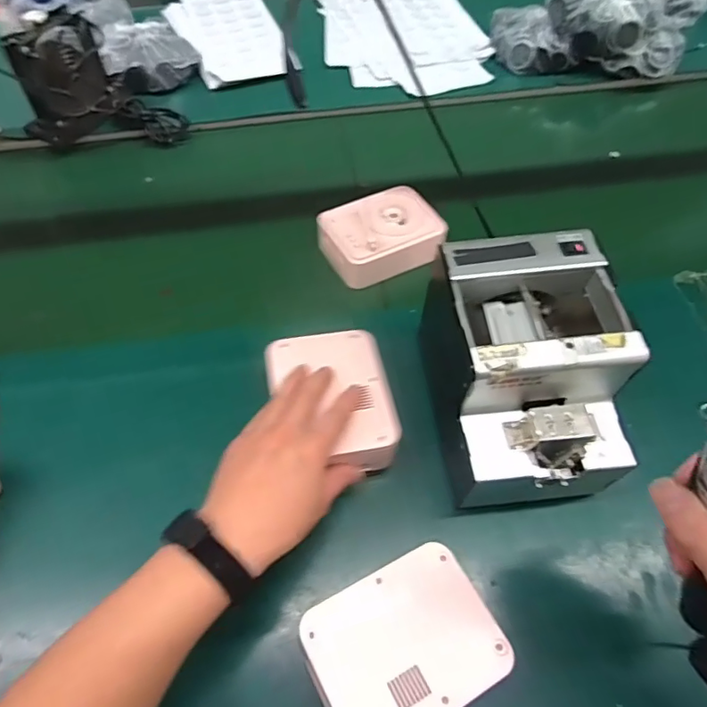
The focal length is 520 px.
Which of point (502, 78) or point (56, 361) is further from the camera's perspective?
point (502, 78)

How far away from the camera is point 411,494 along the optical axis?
46.7cm

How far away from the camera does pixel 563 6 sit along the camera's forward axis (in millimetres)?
814

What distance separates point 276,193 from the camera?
0.85 meters

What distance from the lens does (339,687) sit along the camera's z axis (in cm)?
34.0

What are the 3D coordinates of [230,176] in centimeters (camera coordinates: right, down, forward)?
(-19.6, -27.9, 82.2)

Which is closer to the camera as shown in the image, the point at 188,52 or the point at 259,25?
the point at 188,52

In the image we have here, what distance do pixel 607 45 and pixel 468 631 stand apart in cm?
85.2

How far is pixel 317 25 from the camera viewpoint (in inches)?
36.93

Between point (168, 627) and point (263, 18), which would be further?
point (263, 18)

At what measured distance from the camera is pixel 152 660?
30.1cm

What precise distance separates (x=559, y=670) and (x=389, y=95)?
773mm

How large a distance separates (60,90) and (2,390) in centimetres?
45.9

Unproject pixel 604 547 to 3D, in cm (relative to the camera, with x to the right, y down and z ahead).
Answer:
(20.9, 16.2, 44.8)

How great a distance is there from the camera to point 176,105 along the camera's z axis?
2.644 ft

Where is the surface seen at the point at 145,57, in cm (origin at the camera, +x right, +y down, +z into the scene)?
(-32.6, -46.2, 80.6)

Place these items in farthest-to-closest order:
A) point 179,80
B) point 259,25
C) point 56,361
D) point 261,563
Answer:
point 259,25 → point 179,80 → point 56,361 → point 261,563

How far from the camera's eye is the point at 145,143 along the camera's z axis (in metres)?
0.76

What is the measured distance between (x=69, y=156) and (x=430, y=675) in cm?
82.4

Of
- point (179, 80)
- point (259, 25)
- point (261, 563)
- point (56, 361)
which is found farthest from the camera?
point (259, 25)

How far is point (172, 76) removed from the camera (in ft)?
2.67

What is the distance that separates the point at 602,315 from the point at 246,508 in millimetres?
304

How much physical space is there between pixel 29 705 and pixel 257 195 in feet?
2.40
